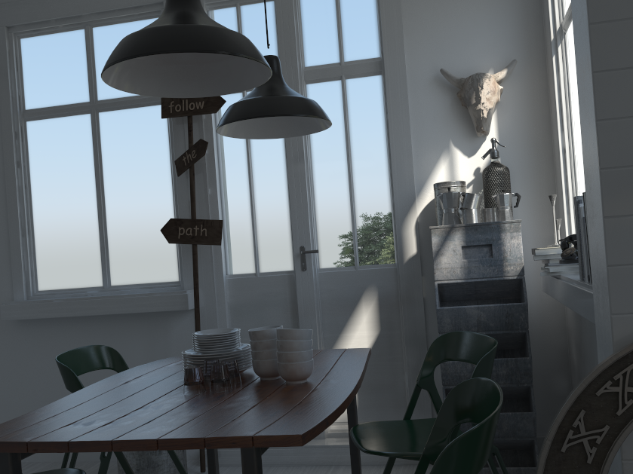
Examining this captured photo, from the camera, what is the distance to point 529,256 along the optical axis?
14.2ft

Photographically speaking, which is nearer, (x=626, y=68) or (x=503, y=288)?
(x=626, y=68)

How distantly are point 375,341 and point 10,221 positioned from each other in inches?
115

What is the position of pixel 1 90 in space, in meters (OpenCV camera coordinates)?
(-2.39, -1.12, 5.17)

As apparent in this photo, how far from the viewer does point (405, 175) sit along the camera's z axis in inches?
176

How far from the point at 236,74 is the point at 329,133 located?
73.1 inches

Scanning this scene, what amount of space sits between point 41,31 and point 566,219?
405cm

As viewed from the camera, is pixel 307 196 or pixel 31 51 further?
pixel 31 51

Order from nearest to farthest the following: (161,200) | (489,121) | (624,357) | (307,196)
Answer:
(624,357) < (489,121) < (307,196) < (161,200)

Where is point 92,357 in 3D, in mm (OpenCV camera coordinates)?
(-1267, 683, 3803)

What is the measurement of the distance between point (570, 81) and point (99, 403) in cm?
307

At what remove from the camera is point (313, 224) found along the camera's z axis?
4667 mm

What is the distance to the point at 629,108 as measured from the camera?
2005mm

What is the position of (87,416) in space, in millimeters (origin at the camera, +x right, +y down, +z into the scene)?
(-775, 610, 2278)

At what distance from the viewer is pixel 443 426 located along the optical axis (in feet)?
7.09

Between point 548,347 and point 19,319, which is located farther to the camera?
point 19,319

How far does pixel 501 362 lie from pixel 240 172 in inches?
89.2

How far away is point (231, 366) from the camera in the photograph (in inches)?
374

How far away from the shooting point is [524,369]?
365cm

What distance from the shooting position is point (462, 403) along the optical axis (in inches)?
84.4

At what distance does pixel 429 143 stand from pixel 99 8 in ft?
8.63

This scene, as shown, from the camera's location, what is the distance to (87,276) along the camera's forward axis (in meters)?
5.08

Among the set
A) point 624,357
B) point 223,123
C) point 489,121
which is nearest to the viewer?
point 624,357
